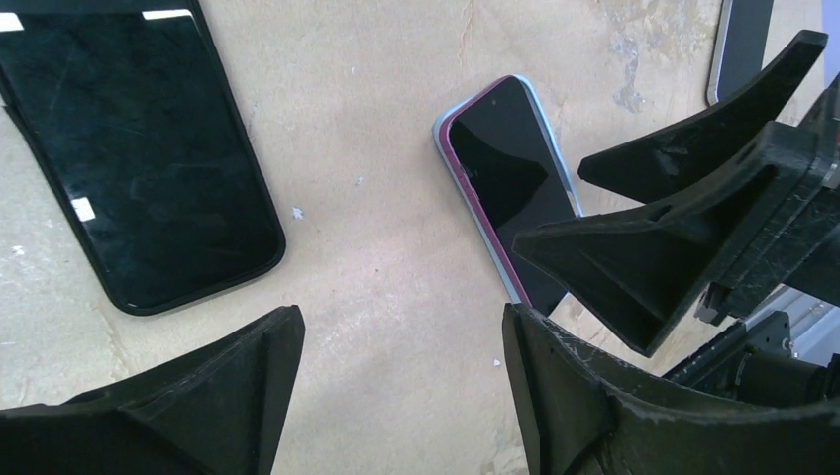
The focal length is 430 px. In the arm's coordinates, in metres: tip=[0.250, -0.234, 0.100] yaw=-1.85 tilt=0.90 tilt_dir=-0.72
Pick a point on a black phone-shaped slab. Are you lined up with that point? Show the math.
Black phone-shaped slab: at (140, 168)
Going straight down, the gripper lands at: (331, 281)
Gap right in the picture ≈ -0.084 m
Gap up in the picture ≈ 0.053 m
Picture right, in the arm's axes = (cos(yaw), sin(yaw)) = (cos(-1.85), sin(-1.85)) = (-0.276, -0.961)
Picture up, in the arm's axes = (-sin(yaw), cos(yaw)) = (0.961, -0.276)
Move = gap right · picture right + gap up · picture up = -0.084 · (-0.276, -0.961) + 0.053 · (0.961, -0.276) = (0.074, 0.066) m
Goal = tip + move = (0.250, -0.234) + (0.074, 0.066) = (0.324, -0.168) m
Distance to move = √(0.074² + 0.066²) = 0.099 m
Lined up (within 0.02 m)? 0.099 ≥ 0.02, so no
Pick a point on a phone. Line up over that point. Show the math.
Phone: at (510, 168)
Going straight down, the gripper lands at: (331, 281)
Gap right in the picture ≈ 0.110 m
Gap up in the picture ≈ 0.065 m
Picture right, in the arm's axes = (cos(yaw), sin(yaw)) = (cos(-1.85), sin(-1.85)) = (-0.276, -0.961)
Picture up, in the arm's axes = (-sin(yaw), cos(yaw)) = (0.961, -0.276)
Move = gap right · picture right + gap up · picture up = 0.110 · (-0.276, -0.961) + 0.065 · (0.961, -0.276) = (0.032, -0.124) m
Goal = tip + move = (0.250, -0.234) + (0.032, -0.124) = (0.282, -0.358) m
Distance to move = √(0.032² + (-0.124)²) = 0.128 m
Lined up to begin with (within 0.02 m)? 0.128 ≥ 0.02, so no
